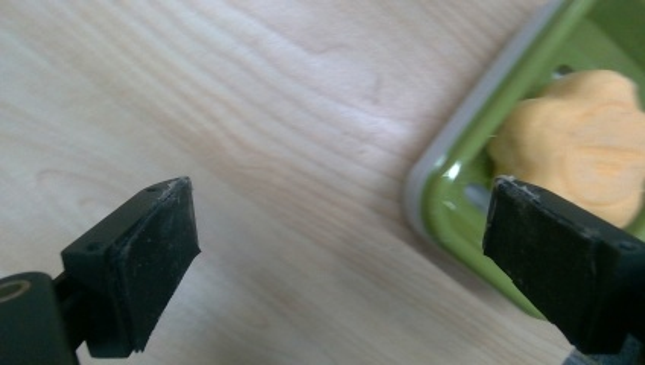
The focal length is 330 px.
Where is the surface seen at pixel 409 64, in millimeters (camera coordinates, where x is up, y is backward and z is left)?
(56, -156, -42)

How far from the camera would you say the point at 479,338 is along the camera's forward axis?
174 millimetres

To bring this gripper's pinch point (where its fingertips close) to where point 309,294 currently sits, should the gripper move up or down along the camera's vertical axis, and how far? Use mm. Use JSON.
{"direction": "down", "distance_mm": 49}

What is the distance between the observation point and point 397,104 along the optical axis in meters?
0.158

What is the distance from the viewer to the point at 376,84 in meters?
0.156

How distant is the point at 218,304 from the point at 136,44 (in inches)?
4.93

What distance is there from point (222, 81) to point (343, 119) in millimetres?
58

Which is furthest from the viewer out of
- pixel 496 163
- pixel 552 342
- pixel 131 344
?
pixel 552 342

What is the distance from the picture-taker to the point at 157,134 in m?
0.149

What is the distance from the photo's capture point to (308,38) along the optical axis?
15.1 centimetres

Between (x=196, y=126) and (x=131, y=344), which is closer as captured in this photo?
(x=131, y=344)

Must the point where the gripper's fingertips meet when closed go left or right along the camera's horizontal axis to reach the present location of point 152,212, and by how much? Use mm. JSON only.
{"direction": "left", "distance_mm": 45}

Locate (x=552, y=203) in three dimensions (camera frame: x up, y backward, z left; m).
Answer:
(-0.005, -0.074, -0.052)

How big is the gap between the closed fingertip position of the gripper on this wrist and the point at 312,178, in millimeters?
48

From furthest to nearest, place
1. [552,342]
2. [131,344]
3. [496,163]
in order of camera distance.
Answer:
[552,342]
[496,163]
[131,344]

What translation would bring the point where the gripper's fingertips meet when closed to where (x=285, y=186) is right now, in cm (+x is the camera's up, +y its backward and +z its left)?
(0.5, -4.5, 2.6)

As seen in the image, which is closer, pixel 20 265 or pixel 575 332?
pixel 575 332

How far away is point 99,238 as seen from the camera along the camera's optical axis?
6.1cm

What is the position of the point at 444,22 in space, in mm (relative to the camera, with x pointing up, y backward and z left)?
(75, -154, -58)

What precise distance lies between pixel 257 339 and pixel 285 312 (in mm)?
19

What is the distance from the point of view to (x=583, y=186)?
0.124 m

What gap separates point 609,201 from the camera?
126 mm

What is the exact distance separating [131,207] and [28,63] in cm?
12.3

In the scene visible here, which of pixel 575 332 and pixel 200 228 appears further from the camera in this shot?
pixel 200 228

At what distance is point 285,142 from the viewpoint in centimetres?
15.5

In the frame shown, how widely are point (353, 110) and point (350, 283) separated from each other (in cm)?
8.5
